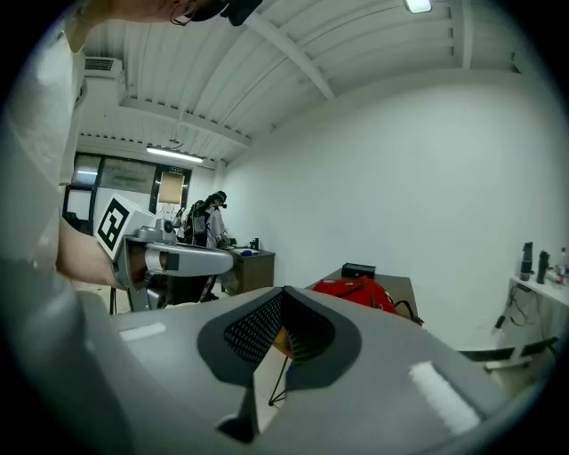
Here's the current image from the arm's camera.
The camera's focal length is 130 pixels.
Is the distant backpack at [356, 291] nearer to the camera than the surface at [359, 107], or the other way round?
Answer: distant backpack at [356, 291]
Depth estimate for the surface at [389, 126], please. Use cm. Digits only.
Answer: 89.7
From this vantage point, how far off is the surface at [234, 142]? Use cm. Digits only.
Answer: 239.8
For this photo, is the surface at [221, 266] or the surface at [362, 108] closer to the camera?
Answer: surface at [221, 266]
Let me check the distance from the surface at [362, 108] to the distant backpack at [356, 291]. Use cm. Digits only.
Answer: 171.3
I'd like the distance from the camera to the surface at [305, 160]. Use cm. Digits only.
Answer: 159.7
What distance is the surface at [322, 185] from the camera at? Use cm. Digits only.
Answer: 141.5
Distance of the surface at [305, 160] relative to the surface at [221, 266]? Use cm. Digits only.
Answer: 170.8
